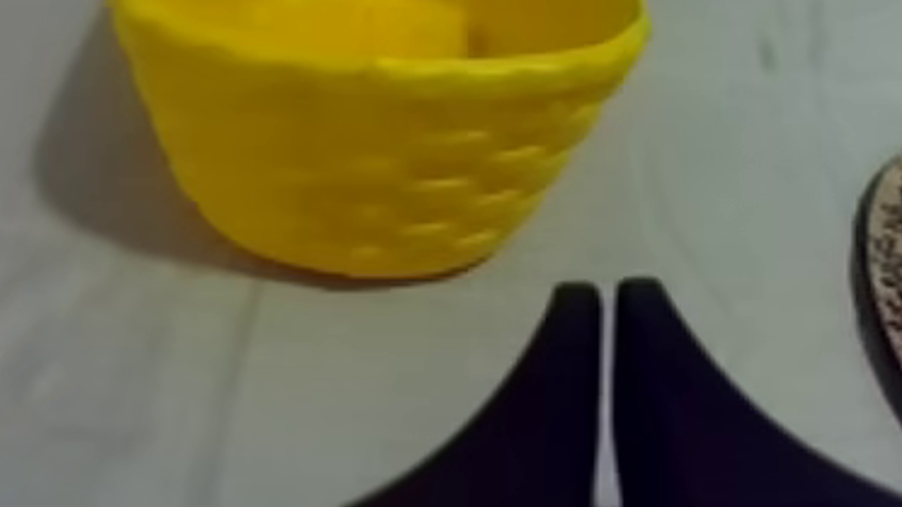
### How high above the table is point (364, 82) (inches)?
4.3 inches

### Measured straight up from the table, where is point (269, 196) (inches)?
2.0 inches

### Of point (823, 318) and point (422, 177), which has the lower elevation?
point (823, 318)

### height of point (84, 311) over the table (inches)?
0.0 inches

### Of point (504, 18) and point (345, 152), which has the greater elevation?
point (345, 152)

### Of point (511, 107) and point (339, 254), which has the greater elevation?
point (511, 107)

